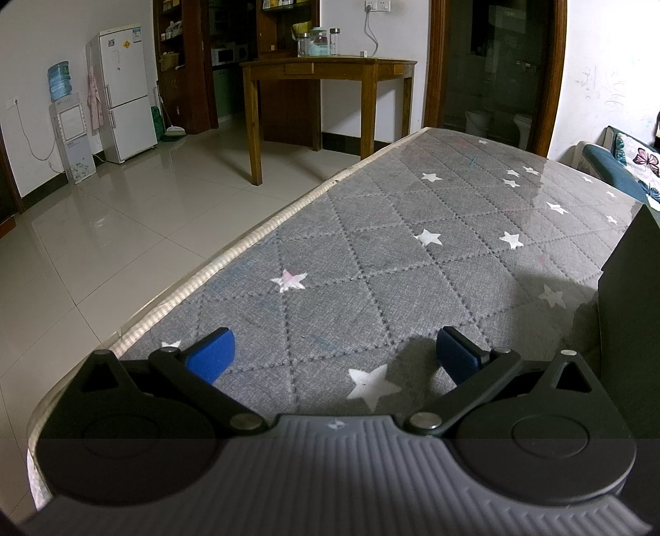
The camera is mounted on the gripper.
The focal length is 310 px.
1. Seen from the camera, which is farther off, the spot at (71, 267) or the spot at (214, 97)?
spot at (214, 97)
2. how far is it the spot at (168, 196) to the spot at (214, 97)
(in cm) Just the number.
192
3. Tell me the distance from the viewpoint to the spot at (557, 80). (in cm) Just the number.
125
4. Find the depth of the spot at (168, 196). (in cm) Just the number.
175
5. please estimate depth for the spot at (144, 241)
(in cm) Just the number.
136
